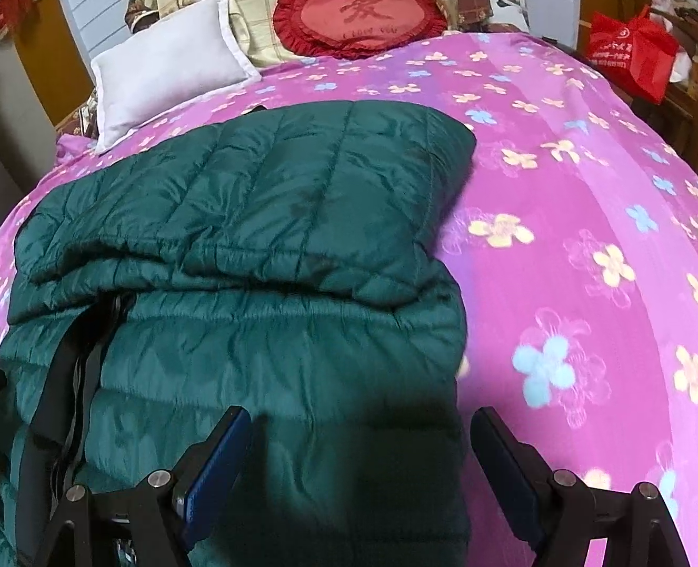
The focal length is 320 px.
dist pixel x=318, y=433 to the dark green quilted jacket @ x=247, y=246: 88 mm
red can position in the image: no red can in this image
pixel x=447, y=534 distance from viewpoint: 86 mm
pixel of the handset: handset not visible
